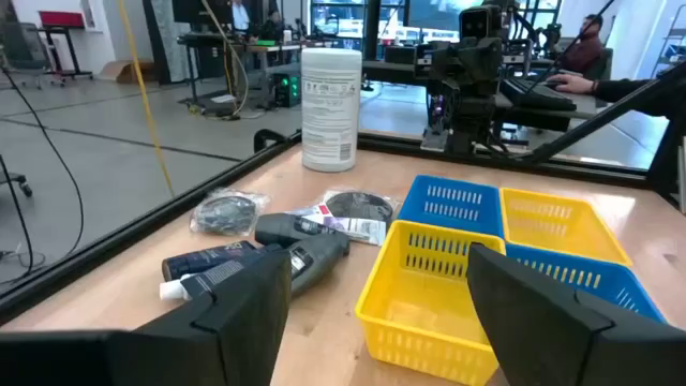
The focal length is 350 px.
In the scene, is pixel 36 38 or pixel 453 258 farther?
pixel 36 38

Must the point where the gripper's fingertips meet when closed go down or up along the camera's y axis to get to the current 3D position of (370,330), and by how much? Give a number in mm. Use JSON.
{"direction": "down", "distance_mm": 84}

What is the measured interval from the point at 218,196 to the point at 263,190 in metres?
0.07

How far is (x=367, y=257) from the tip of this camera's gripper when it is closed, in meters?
0.31

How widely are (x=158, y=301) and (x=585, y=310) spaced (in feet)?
1.19

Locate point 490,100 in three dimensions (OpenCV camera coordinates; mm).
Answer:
(283, -188, 675)

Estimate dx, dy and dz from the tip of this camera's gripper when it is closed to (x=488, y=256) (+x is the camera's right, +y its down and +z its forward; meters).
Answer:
(0.029, -0.003, -0.015)

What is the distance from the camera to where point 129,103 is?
477.2cm

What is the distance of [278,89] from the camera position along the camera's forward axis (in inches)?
192.82

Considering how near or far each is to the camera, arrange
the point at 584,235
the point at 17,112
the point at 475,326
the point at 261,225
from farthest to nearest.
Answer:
the point at 17,112 > the point at 584,235 > the point at 261,225 > the point at 475,326

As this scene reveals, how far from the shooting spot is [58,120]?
3.91m

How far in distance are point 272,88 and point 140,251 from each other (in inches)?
190.30

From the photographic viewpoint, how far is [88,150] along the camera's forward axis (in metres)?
3.12

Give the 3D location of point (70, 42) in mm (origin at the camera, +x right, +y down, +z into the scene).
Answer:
(-4279, -2390, 5333)

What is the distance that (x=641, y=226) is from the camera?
1.681 ft

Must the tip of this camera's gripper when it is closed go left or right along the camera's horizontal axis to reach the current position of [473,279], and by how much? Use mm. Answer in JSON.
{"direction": "right", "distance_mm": 28}

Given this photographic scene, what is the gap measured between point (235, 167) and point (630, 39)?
19.786ft

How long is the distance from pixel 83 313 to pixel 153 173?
8.942 feet

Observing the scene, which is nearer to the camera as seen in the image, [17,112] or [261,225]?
[261,225]

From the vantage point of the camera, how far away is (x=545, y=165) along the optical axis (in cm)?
68.3

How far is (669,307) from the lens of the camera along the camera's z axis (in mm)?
357

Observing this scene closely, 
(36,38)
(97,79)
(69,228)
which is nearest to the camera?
(69,228)

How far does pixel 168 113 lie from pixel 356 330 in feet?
15.81

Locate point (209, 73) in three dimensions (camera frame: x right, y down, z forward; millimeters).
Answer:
(-1963, -1770, 4978)

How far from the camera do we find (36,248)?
5.833 feet

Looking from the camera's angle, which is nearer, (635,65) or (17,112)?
(17,112)

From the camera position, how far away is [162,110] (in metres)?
4.43
